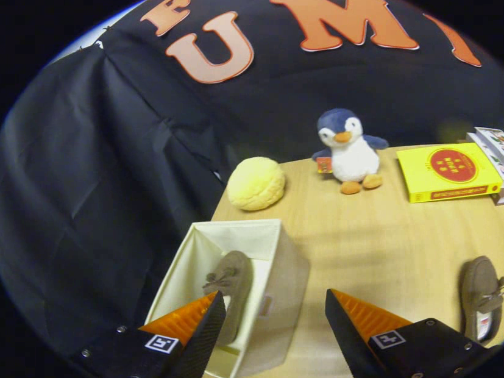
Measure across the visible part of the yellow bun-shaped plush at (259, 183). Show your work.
Physical span ≈ 14.8 cm
Endpoints: (227, 187), (284, 180)
Span in the image = √((284 - 227)² + (187 - 180)²) = 57 px
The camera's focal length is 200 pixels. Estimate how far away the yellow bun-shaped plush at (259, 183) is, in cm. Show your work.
Depth = focal length × physical span / span in the image = 200 × 14.8 / 57 = 51.9 cm
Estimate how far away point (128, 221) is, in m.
0.650
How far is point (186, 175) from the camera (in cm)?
87.2
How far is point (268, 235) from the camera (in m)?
0.309
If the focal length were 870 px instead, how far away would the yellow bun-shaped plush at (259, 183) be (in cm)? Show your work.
Depth = focal length × physical span / span in the image = 870 × 14.8 / 57 = 225.9 cm
